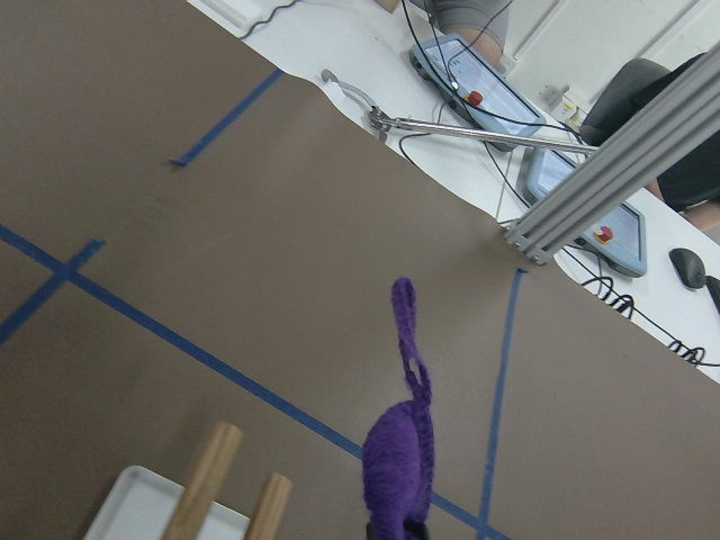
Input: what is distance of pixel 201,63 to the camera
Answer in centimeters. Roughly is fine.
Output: 61
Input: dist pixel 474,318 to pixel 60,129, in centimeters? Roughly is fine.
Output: 46
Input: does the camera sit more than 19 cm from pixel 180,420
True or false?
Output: true
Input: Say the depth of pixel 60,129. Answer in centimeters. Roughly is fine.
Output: 47
